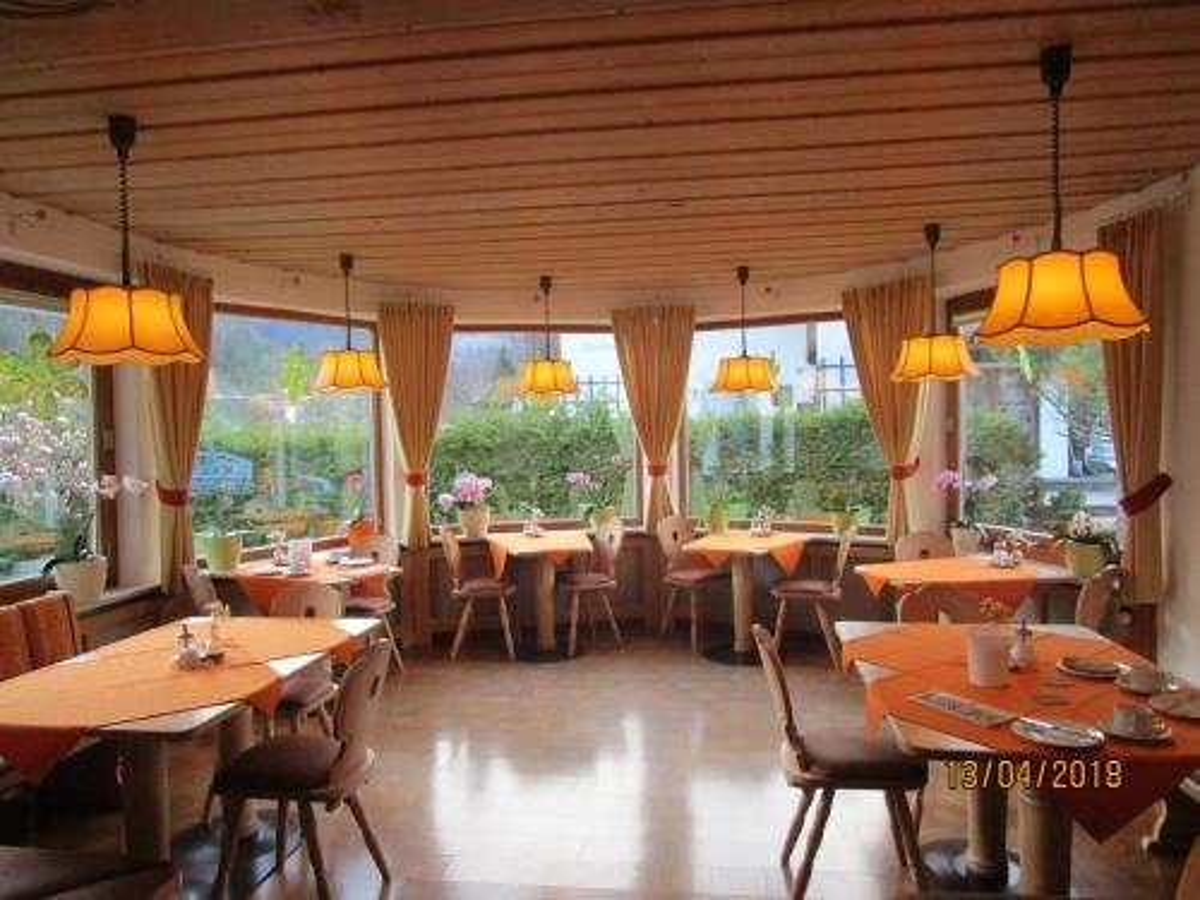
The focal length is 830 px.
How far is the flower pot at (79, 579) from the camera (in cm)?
389.5
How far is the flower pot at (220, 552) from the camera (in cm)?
473.4
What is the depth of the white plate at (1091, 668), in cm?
245.7
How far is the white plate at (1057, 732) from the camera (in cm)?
196.7
